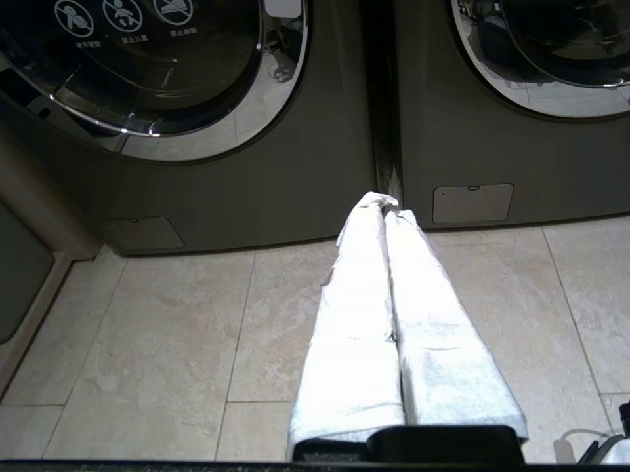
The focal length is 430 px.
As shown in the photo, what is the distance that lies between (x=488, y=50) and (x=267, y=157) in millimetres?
425

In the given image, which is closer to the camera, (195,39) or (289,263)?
(195,39)

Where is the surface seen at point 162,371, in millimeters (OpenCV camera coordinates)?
(-313, 278, 898)

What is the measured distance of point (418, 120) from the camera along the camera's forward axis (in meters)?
0.759

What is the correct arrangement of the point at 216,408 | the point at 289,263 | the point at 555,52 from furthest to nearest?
the point at 289,263
the point at 216,408
the point at 555,52

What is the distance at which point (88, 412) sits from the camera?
87.7cm

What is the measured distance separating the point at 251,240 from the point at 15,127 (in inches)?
19.18

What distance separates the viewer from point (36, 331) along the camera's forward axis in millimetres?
1023

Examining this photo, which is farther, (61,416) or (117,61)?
(61,416)

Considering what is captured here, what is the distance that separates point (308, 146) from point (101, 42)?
1.201 ft

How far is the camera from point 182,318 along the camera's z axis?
0.967m

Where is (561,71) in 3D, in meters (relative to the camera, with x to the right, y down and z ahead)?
(0.398, -0.266, 0.667)

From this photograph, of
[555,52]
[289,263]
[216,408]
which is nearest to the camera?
[555,52]

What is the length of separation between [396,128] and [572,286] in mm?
482

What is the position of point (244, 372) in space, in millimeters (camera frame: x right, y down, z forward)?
(-140, 270, 862)

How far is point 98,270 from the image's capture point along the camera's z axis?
43.26 inches

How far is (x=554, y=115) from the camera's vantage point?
0.719 m

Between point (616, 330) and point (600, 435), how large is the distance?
0.203m

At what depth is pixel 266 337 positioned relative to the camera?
0.898m

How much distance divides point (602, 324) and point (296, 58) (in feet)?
2.417

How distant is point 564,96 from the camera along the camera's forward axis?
693mm

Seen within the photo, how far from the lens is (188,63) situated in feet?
2.301

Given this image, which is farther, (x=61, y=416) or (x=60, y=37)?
(x=61, y=416)
